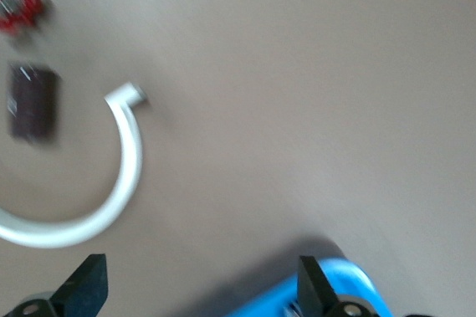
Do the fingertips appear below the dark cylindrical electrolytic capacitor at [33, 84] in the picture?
Yes.
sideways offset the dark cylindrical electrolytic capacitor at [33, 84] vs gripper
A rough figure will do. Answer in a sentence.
To line the gripper up with the dark cylindrical electrolytic capacitor at [33, 84], it needs to move 14 cm to the left.
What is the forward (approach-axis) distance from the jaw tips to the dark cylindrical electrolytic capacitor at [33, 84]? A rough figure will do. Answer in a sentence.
To be level with the dark cylindrical electrolytic capacitor at [33, 84], the gripper must still advance 11 cm.
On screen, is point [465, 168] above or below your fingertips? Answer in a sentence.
In the frame, point [465, 168] is above the fingertips.
